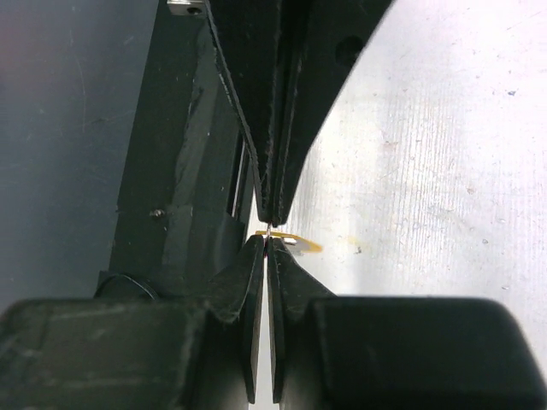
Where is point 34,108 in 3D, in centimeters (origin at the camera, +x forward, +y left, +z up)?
(43.5, 31.0, 12.5)

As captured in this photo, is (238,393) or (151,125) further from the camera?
(151,125)

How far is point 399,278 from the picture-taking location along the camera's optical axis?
286mm

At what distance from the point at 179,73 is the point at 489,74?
0.31 meters

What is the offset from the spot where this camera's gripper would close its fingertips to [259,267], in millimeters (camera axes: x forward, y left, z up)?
(-36, 1, -3)

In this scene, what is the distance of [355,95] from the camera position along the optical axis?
326 millimetres

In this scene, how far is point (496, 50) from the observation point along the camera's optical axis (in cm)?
29.9

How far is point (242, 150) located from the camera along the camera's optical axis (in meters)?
0.35

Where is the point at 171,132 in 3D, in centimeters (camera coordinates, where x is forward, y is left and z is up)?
(37.2, 11.1, 7.9)

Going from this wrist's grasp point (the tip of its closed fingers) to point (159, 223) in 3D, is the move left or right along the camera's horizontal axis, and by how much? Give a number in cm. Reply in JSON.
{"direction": "left", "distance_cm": 11.6}

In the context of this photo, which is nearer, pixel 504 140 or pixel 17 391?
pixel 17 391

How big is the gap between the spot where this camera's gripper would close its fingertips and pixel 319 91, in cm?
7.3

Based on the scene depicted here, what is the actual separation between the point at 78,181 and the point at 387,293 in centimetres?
36.1

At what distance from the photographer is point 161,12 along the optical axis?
40.8cm

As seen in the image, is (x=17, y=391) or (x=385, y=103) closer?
(x=17, y=391)

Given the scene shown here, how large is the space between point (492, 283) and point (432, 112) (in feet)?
0.51

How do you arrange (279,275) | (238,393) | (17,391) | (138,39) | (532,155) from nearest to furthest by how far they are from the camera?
1. (17,391)
2. (238,393)
3. (279,275)
4. (532,155)
5. (138,39)

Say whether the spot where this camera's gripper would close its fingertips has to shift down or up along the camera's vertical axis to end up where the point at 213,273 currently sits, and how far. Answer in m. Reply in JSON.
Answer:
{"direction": "down", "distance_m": 0.051}

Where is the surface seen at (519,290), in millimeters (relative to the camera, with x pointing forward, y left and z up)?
(262, -195, -69)

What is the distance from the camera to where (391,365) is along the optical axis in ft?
0.10

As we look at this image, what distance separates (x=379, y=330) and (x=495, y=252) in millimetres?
296

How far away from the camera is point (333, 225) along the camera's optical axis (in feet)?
1.01

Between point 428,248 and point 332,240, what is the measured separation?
8.2 centimetres

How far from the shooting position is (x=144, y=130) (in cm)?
38.3

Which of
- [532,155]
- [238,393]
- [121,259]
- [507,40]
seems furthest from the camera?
[121,259]

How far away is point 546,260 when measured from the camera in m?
0.26

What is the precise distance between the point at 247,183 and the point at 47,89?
0.31m
